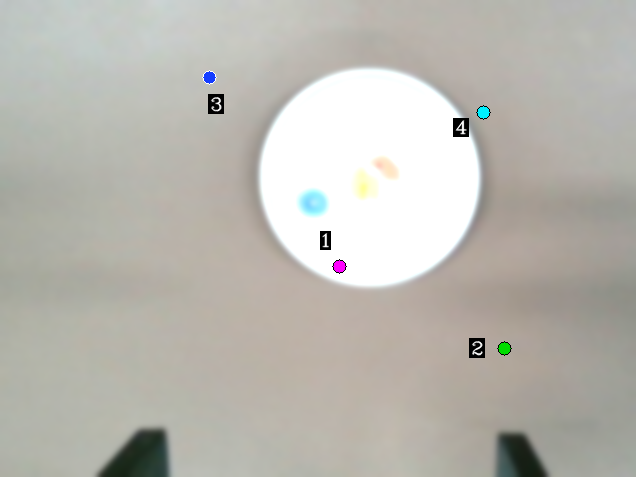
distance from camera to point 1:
55 centimeters
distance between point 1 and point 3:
21 centimeters
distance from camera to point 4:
50 centimeters
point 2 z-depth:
56 centimeters
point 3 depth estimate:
52 centimeters
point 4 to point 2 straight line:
24 centimeters
